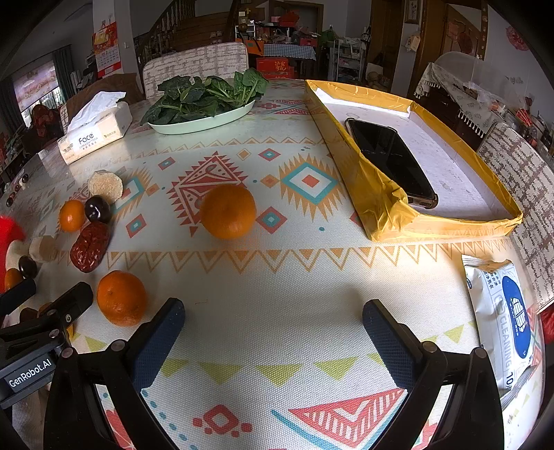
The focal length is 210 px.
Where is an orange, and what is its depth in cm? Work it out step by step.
Position in the image: (228, 208)
Opposite edges: (199, 211), (256, 211)
Apparent size = 256 − 199 = 57 px
Real size ≈ 3.8 cm
Distance = focal length × real size ÷ apparent size = 210 × 3.8 ÷ 57 = 14.0 cm
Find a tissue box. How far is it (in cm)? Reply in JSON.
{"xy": [108, 127], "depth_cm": 23.6}
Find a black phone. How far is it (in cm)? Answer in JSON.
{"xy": [381, 144], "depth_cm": 20.6}
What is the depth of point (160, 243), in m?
0.142
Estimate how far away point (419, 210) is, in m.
0.159
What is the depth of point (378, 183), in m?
0.122
